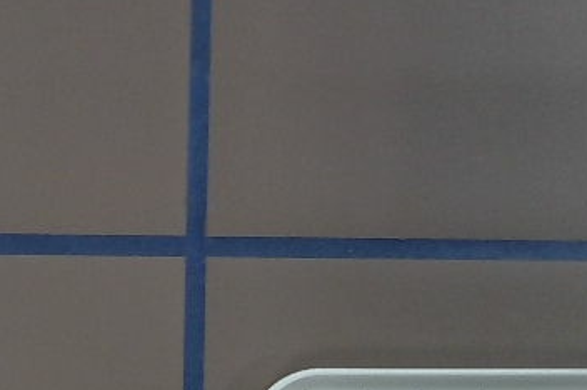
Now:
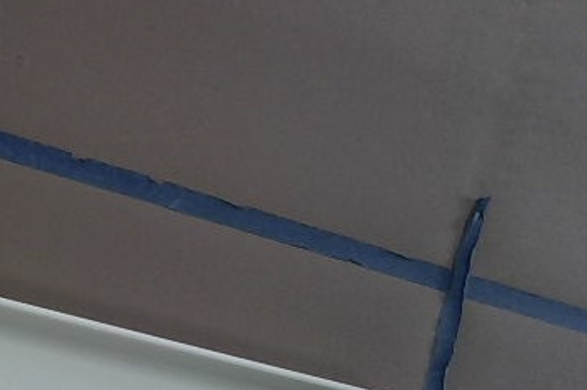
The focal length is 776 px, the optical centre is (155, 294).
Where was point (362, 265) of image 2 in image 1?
out of view
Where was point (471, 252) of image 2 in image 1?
out of view
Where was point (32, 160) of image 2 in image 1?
out of view
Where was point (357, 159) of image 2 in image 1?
out of view
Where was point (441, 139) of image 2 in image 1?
out of view
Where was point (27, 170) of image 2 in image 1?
out of view
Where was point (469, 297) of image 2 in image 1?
out of view
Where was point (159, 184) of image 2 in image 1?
out of view
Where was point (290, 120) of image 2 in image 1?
out of view
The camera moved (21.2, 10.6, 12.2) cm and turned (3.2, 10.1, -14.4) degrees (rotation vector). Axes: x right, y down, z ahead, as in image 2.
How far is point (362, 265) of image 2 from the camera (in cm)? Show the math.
Same point in image 1: out of view, so can't triangulate
Depth ≈ 31.7 cm
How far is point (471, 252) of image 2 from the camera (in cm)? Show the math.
Same point in image 1: out of view, so can't triangulate
Depth ≈ 32.7 cm
